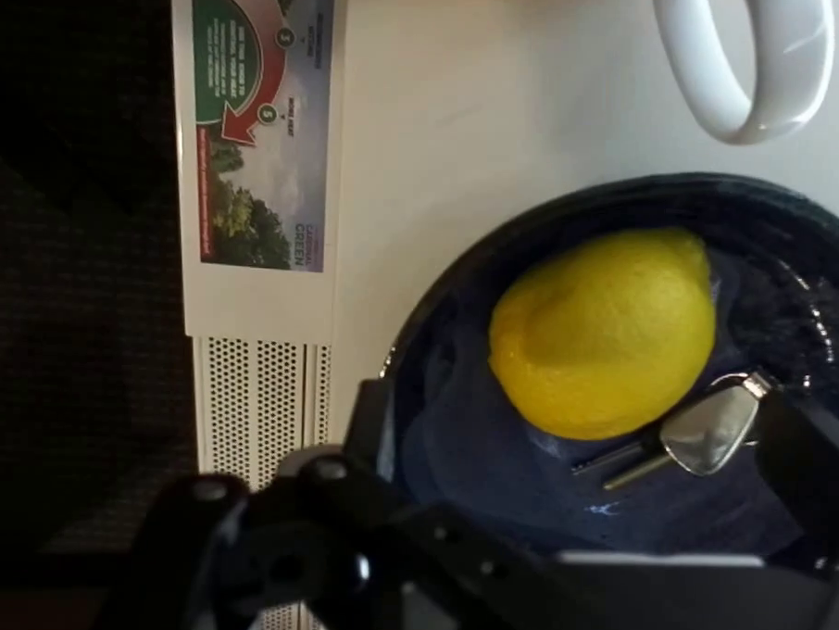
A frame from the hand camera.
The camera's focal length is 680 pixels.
In reality, the yellow lemon @ (x=606, y=329) is 0.07 m wide.
